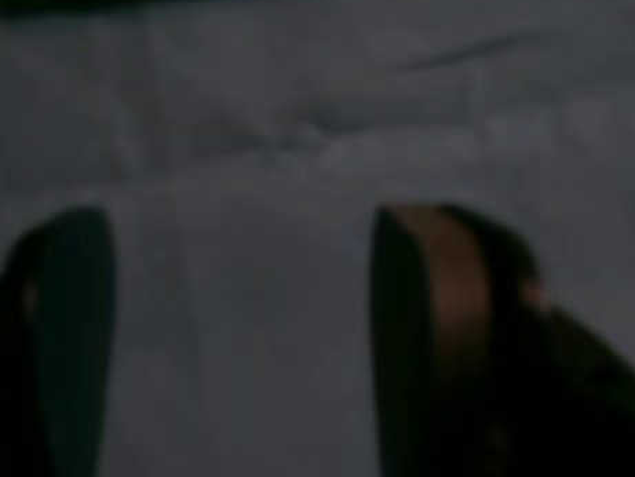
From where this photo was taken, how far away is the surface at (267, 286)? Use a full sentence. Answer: The image puts the surface at (267, 286) at a depth of 0.176 meters.
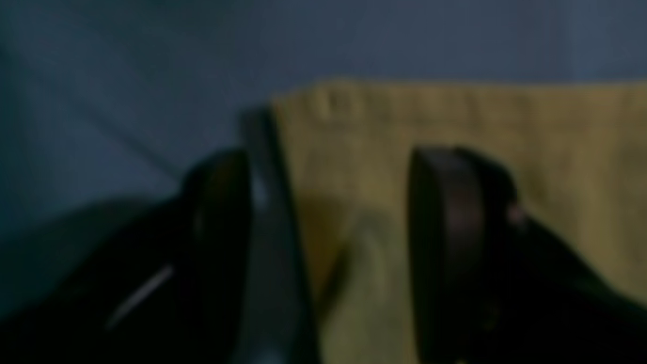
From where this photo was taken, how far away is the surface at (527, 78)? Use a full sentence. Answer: The image puts the surface at (527, 78) at a depth of 0.139 meters.
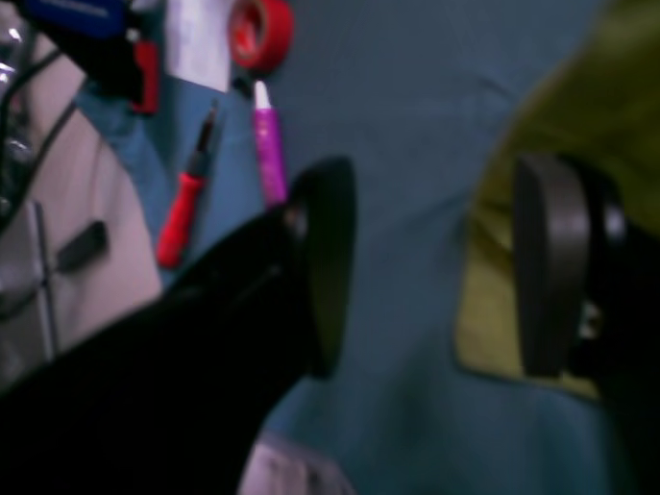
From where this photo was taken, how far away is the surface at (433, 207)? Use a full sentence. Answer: The image puts the surface at (433, 207) at a depth of 0.239 meters.
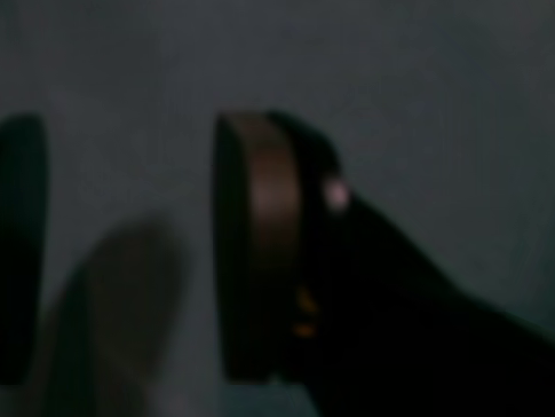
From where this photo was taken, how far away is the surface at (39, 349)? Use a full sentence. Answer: The image puts the surface at (39, 349) at a depth of 0.138 meters.
